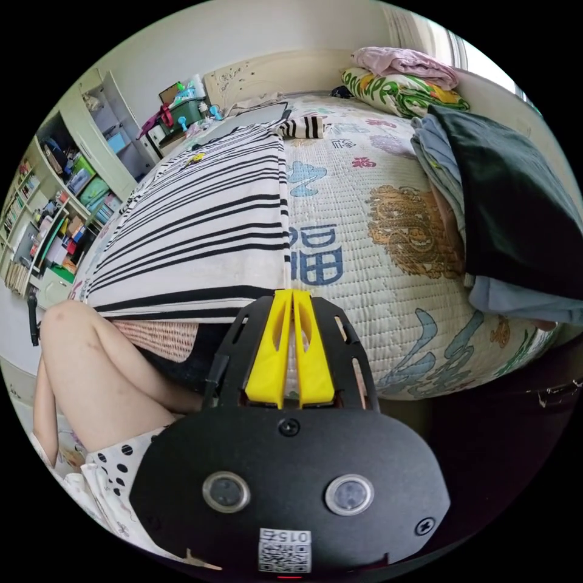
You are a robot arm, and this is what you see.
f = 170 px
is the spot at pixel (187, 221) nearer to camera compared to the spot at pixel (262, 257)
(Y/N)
N
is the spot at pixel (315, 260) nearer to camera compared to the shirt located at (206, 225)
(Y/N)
Y
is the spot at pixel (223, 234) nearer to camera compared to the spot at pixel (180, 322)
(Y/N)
N
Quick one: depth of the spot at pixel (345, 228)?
26.7 centimeters
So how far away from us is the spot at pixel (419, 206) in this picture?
25.7 centimeters
